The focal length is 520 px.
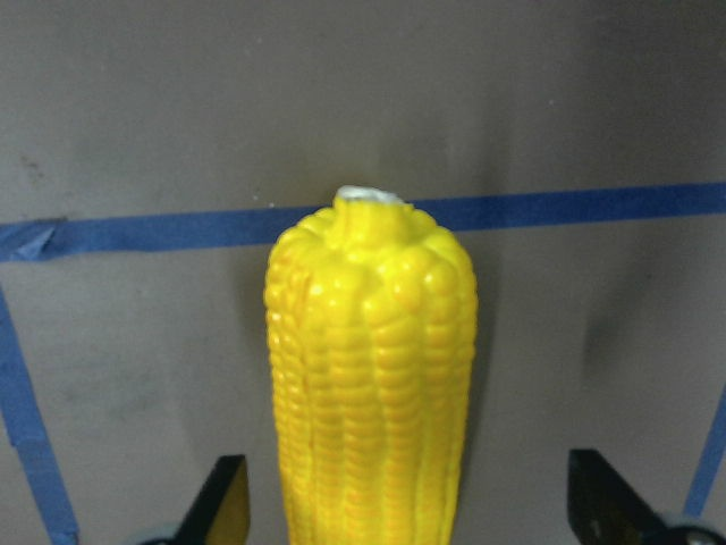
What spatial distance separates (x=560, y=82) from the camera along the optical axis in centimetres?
13.5

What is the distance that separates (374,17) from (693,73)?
0.09 m

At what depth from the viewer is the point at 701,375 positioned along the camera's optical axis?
186 mm

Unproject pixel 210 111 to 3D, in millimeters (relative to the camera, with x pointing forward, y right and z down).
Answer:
(126, -38, -38)

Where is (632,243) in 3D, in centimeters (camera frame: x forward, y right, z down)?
(15.9, 8.0, -0.8)

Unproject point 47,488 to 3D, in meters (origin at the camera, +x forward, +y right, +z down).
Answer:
(0.164, -0.101, 0.069)

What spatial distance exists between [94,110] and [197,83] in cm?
2.5

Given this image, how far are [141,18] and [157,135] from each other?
1.01 inches

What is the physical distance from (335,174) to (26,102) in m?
0.07

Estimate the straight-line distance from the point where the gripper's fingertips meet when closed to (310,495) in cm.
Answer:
4.2

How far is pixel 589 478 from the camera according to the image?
131mm

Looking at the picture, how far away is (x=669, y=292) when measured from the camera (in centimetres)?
16.9

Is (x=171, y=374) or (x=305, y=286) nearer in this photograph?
(x=305, y=286)

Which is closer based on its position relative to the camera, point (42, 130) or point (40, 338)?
point (42, 130)

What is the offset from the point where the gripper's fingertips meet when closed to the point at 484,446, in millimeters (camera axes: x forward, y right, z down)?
(25, 30, 3)

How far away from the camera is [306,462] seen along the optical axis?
124 millimetres

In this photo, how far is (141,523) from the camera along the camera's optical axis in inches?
6.91

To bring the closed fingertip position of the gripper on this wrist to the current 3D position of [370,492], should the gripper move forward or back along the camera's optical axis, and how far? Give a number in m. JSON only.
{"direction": "back", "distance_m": 0.041}

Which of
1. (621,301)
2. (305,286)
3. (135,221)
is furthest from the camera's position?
(621,301)

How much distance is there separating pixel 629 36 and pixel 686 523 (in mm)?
201

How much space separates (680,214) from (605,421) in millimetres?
79

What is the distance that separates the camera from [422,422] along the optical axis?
112mm

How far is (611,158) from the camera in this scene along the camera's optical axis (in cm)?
14.6

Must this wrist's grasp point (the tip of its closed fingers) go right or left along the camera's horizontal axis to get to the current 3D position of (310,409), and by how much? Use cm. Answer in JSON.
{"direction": "left", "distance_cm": 2.4}

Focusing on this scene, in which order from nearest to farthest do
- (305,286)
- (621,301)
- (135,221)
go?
(305,286) < (135,221) < (621,301)

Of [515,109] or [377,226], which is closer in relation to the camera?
[377,226]

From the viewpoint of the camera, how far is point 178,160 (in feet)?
0.42
